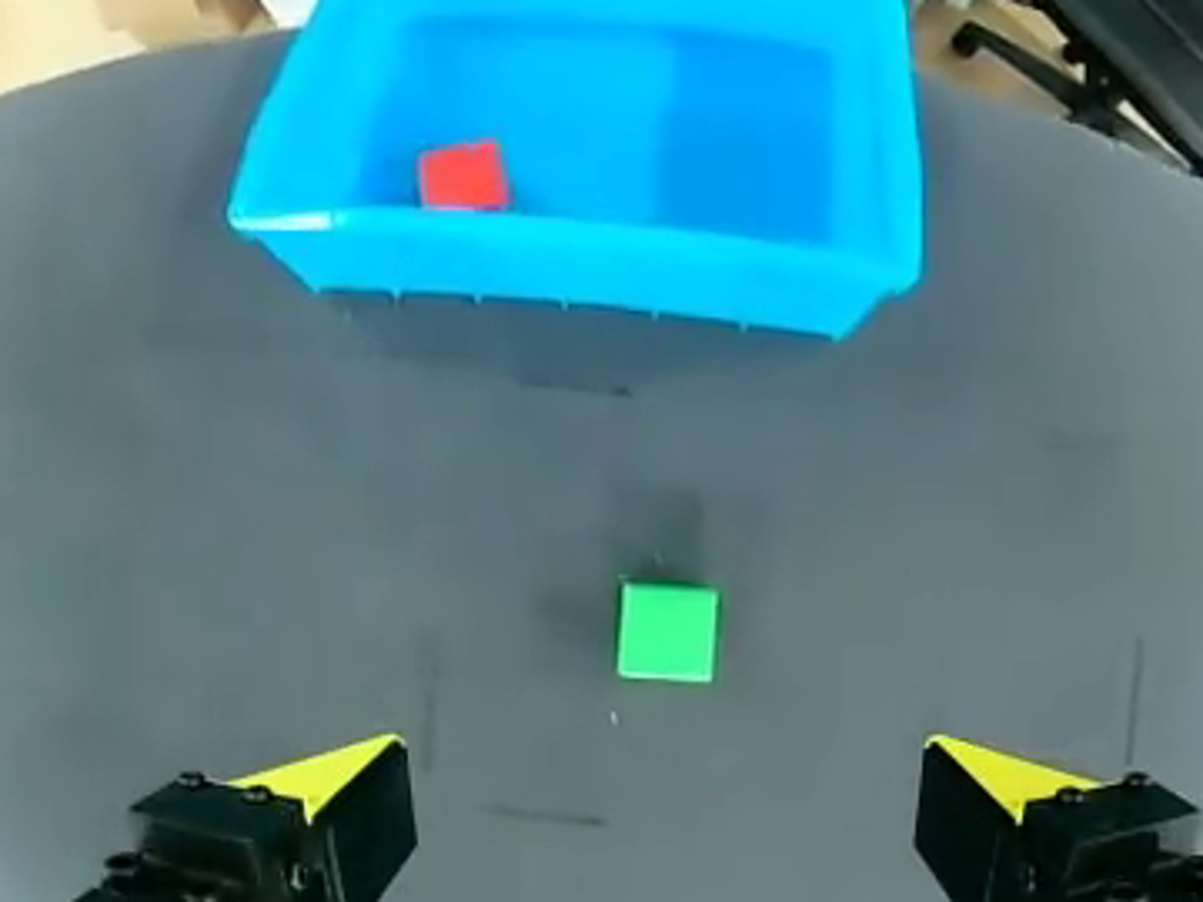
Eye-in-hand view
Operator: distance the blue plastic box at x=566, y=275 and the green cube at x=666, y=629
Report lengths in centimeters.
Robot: 12.1
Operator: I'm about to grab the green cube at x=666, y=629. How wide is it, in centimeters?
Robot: 3.2
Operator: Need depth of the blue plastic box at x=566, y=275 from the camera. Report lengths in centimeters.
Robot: 22.6
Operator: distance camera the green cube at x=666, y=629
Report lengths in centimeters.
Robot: 21.8
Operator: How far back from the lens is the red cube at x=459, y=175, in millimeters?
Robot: 226
